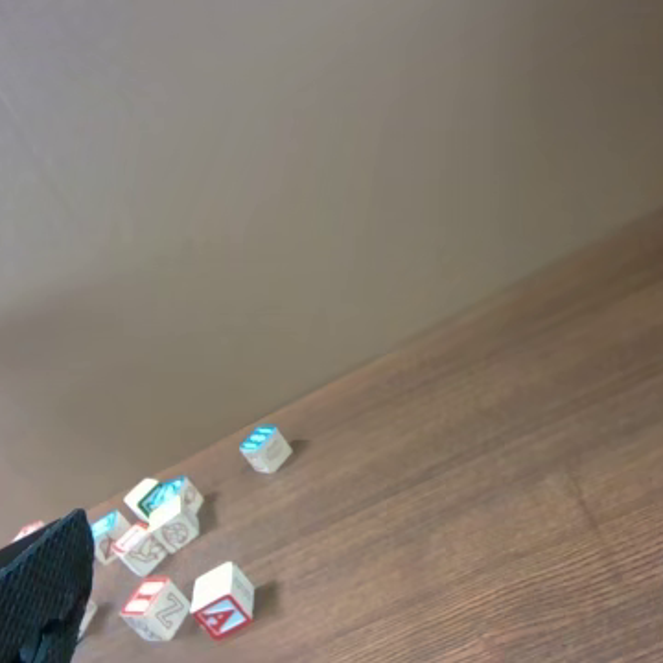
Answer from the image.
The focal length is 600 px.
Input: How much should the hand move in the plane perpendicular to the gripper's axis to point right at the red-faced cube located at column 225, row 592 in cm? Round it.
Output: 10 centimetres to the left; 24 centimetres down
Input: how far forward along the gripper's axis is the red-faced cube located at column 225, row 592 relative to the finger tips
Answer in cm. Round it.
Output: Approximately 20 centimetres
